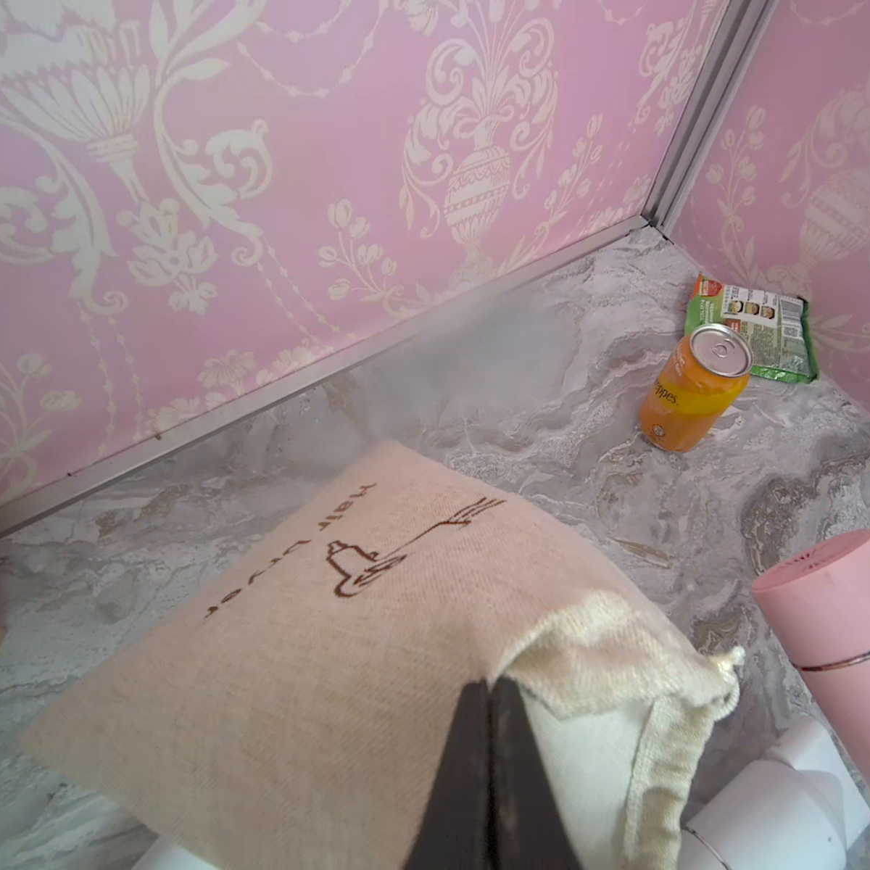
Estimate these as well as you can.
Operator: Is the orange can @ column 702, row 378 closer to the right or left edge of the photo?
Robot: right
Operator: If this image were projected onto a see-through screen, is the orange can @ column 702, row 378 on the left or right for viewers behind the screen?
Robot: left
